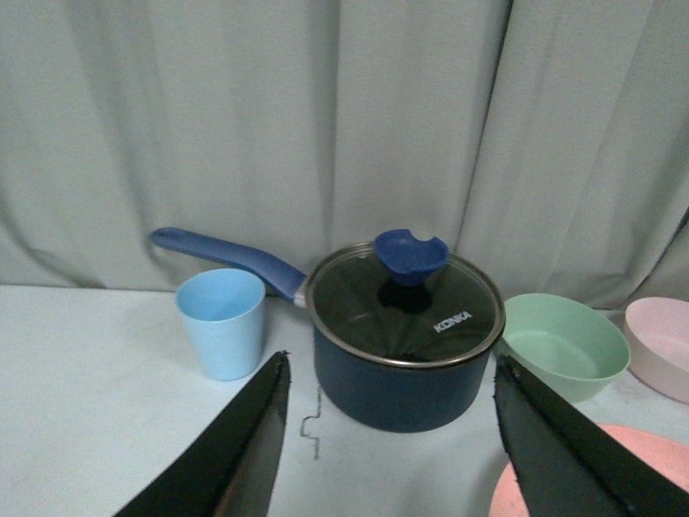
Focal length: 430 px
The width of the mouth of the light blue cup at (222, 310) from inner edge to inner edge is 70 mm.
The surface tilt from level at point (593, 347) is 67°.
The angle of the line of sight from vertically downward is 57°.
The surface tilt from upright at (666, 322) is 24°.
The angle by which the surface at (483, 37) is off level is 88°.
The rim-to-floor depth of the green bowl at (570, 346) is 44 mm.
